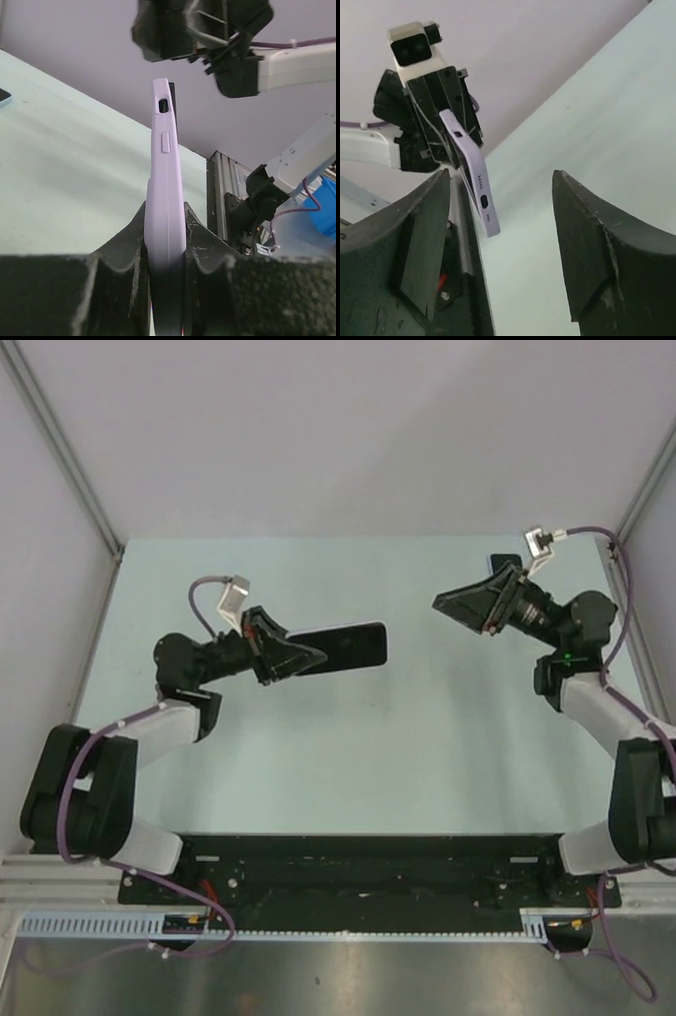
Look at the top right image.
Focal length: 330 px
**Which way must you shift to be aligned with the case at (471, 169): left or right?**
Left, that's it.

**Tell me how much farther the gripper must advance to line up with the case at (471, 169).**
Something like 4 cm.

